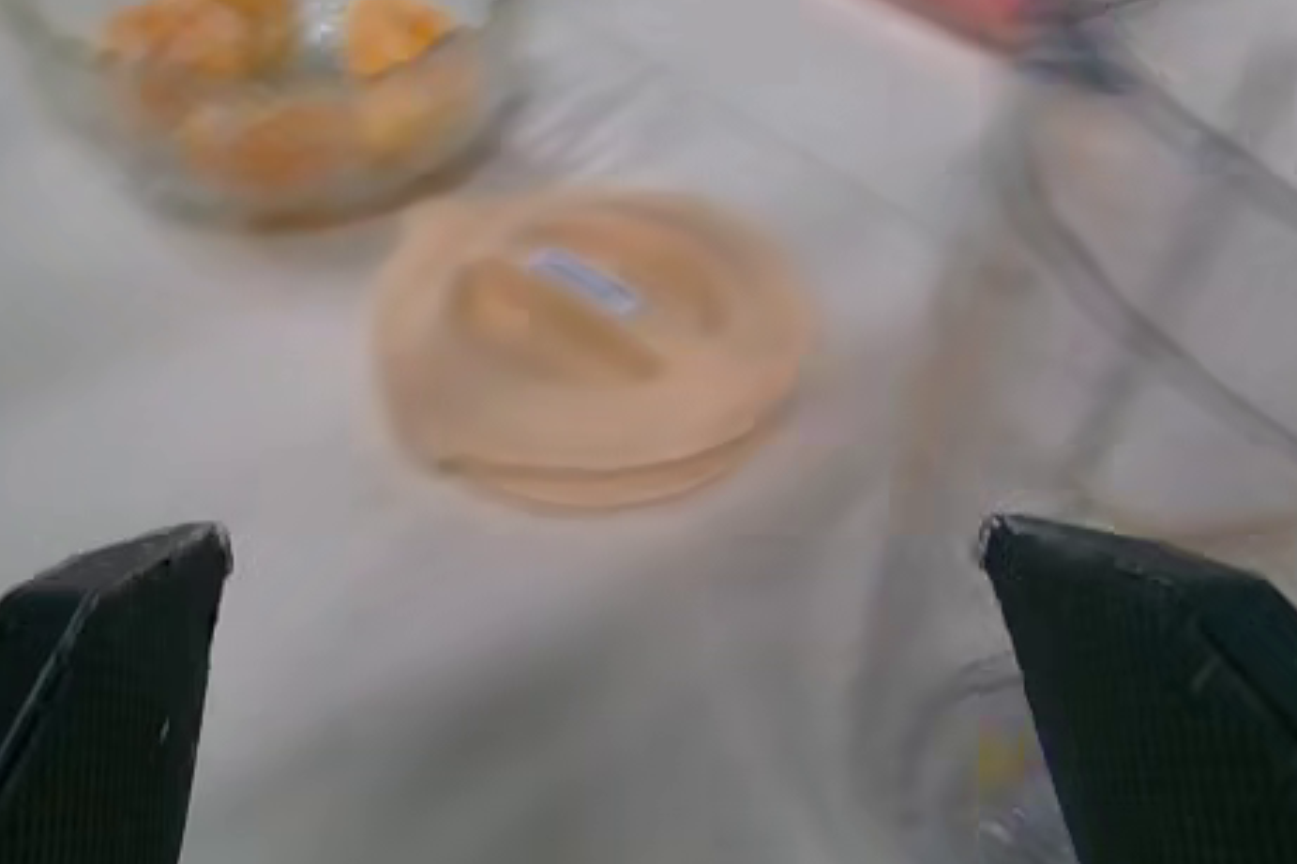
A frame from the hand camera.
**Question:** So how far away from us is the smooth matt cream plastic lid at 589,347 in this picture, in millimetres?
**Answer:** 328 millimetres

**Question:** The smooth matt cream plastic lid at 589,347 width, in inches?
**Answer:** 5.2 inches

